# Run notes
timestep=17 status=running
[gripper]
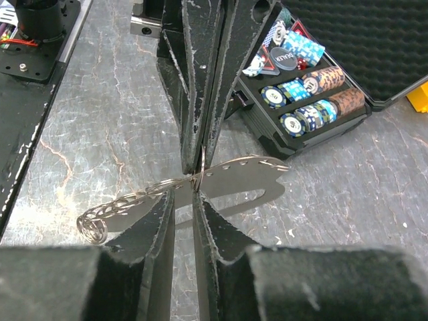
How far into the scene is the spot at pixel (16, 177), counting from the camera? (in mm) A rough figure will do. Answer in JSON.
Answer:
{"estimate_mm": 324}
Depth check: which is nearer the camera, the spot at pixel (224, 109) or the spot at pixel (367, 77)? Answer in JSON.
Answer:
{"estimate": "spot at pixel (224, 109)"}
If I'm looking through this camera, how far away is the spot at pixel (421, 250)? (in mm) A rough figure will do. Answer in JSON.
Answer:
{"estimate_mm": 459}
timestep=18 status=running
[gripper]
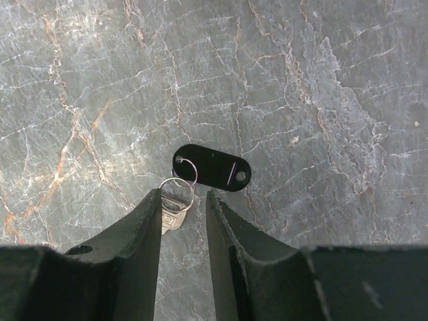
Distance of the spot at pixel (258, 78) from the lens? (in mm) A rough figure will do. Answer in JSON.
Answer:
{"estimate_mm": 170}
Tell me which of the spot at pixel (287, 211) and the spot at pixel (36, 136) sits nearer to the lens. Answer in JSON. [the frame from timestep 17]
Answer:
{"estimate": "spot at pixel (36, 136)"}
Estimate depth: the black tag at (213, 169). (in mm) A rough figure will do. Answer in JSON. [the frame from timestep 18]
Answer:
{"estimate_mm": 175}
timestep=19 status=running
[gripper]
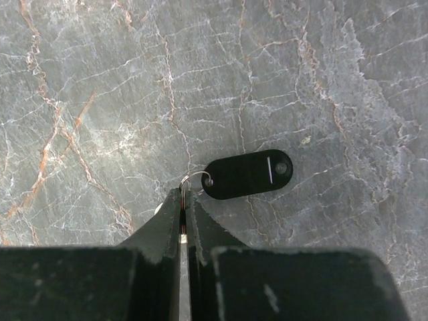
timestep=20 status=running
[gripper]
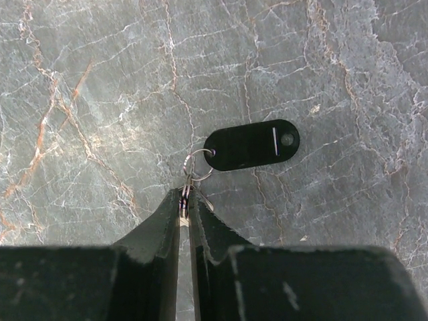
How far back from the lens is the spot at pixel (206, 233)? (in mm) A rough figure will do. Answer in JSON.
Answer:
{"estimate_mm": 88}
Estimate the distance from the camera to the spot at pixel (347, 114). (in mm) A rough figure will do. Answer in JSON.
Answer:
{"estimate_mm": 151}
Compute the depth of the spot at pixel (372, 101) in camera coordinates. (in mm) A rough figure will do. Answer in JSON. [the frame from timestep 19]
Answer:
{"estimate_mm": 153}
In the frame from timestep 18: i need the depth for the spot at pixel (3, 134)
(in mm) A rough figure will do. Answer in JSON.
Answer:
{"estimate_mm": 160}
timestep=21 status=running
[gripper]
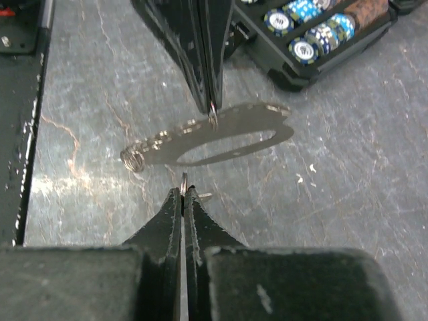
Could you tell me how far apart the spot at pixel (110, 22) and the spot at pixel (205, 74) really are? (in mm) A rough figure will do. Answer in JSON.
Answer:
{"estimate_mm": 347}
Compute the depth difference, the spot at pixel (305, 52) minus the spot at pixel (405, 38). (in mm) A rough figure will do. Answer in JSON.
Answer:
{"estimate_mm": -115}
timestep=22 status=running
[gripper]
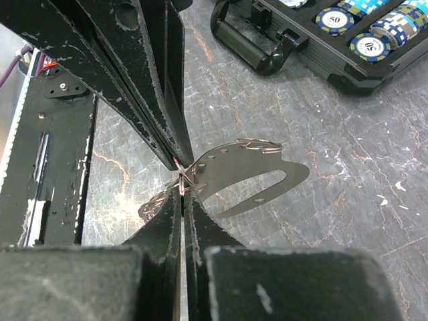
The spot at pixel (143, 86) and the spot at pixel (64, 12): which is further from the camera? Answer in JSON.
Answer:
{"estimate": "spot at pixel (143, 86)"}
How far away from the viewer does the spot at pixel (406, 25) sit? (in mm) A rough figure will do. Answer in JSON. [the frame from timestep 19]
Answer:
{"estimate_mm": 145}
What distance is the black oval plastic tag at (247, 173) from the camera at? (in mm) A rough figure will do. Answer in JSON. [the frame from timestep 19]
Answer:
{"estimate_mm": 156}
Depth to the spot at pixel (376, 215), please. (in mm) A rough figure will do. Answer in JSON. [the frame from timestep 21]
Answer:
{"estimate_mm": 382}
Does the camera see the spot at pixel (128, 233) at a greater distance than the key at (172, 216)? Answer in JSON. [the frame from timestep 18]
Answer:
{"estimate": false}
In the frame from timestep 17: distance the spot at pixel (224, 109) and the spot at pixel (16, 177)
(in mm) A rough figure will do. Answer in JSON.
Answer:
{"estimate_mm": 306}
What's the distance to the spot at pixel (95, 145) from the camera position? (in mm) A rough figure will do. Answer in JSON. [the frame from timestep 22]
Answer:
{"estimate_mm": 370}
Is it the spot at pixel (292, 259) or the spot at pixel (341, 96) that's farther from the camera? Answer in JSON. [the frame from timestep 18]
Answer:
{"estimate": "spot at pixel (341, 96)"}
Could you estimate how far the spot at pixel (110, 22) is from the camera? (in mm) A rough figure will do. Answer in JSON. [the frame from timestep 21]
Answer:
{"estimate_mm": 414}
